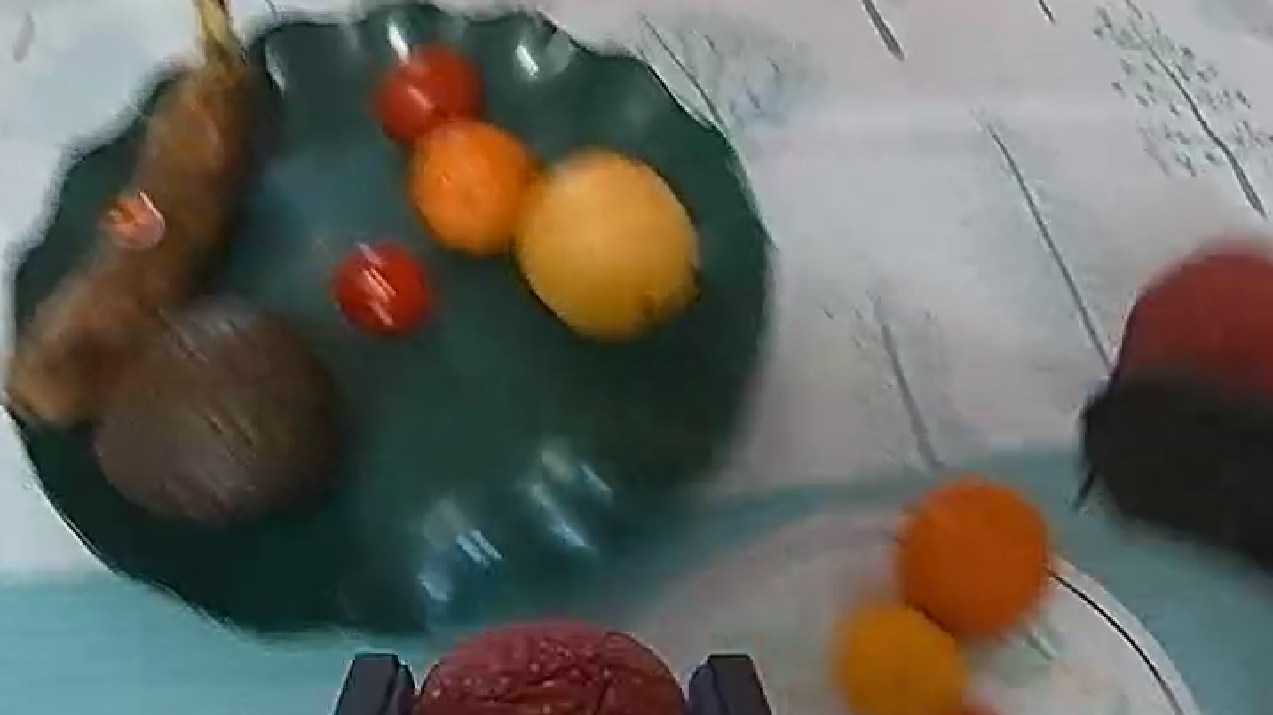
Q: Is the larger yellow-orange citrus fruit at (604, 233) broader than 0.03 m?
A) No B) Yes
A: B
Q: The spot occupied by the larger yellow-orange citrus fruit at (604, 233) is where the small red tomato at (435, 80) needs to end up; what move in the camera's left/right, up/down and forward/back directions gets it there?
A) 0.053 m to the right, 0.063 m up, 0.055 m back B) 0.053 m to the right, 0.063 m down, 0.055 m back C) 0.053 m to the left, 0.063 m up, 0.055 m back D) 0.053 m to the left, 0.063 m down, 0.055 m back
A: B
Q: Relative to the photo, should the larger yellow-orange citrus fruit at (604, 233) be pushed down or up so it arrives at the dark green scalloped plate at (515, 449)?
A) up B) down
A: B
